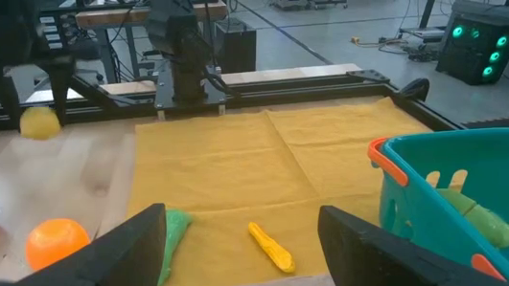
Prompt: left shift needed to align gripper with the teal basket at (480, 151)? True or false?
Response: false

Prompt: Would the gripper still be short of the teal basket at (480, 151) after advancing 29 cm in the direction it points? True or false?
Response: false

Prompt: how much further forward from the jaw tips to the yellow cloth at (242, 168)
[centimeters]
Response: roughly 28.8 cm

